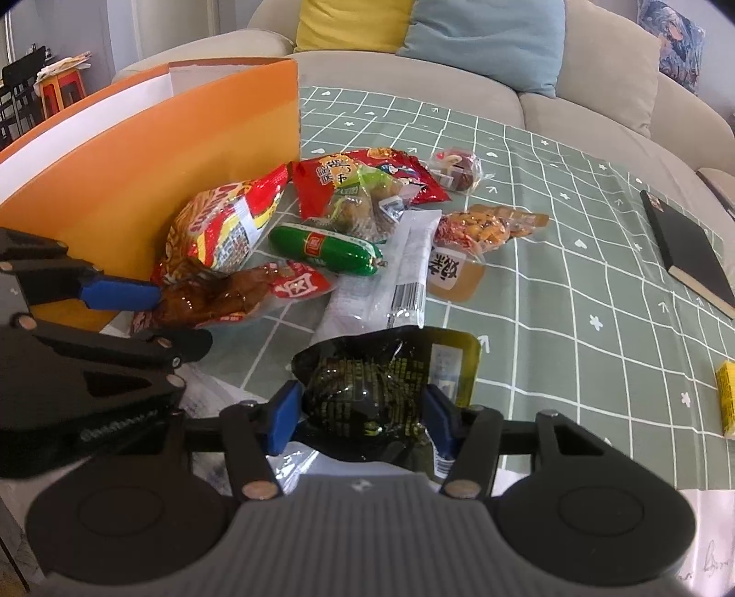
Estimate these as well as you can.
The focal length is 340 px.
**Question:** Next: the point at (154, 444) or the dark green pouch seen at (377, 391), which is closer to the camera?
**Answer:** point at (154, 444)

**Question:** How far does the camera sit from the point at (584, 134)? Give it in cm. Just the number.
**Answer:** 50.6

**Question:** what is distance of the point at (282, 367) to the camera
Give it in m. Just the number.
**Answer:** 0.184

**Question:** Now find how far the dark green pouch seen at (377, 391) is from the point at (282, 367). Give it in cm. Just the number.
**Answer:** 7.1

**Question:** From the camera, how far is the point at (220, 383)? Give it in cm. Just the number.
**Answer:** 17.4

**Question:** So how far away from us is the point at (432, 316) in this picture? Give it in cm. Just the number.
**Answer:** 21.2

